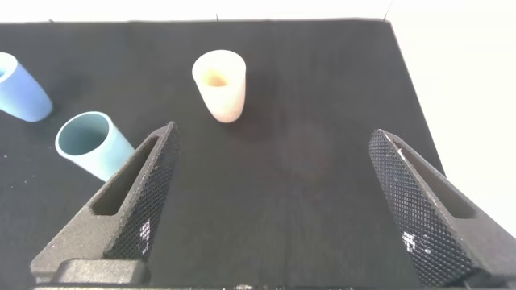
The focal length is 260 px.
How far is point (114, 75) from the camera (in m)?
0.531
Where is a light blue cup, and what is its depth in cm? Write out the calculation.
Pixel: (105, 152)
Edge pixels: (75, 163), (113, 125)
Apparent span = sqrt((113 - 75)^2 + (163 - 125)^2) = 54 px
True span ≈ 6.7 cm
Distance from the camera = focal length * true span / apparent span = 260 * 6.7 / 54 = 32.3 cm
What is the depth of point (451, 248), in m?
0.076
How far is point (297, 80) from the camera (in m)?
0.511
